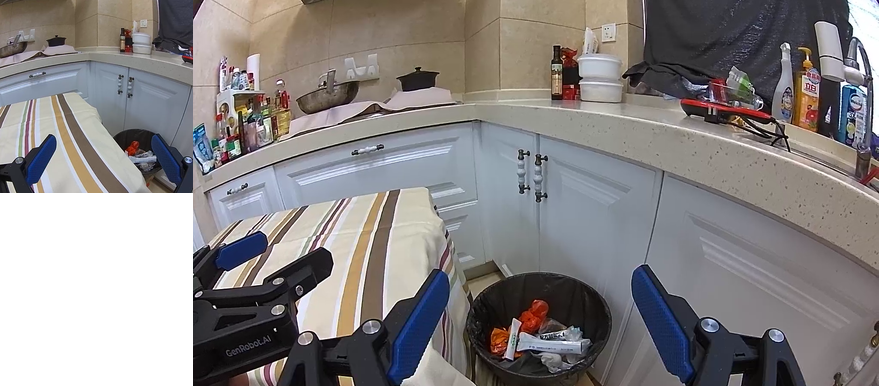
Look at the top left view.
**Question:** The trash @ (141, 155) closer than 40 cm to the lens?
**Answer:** No.

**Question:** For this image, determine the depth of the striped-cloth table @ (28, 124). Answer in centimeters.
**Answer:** 33.3 cm.

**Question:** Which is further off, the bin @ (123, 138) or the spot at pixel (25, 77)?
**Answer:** The spot at pixel (25, 77).

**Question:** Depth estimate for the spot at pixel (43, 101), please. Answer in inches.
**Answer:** 19.6 in.

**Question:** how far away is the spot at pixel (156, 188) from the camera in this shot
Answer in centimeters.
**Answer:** 54.6 cm.

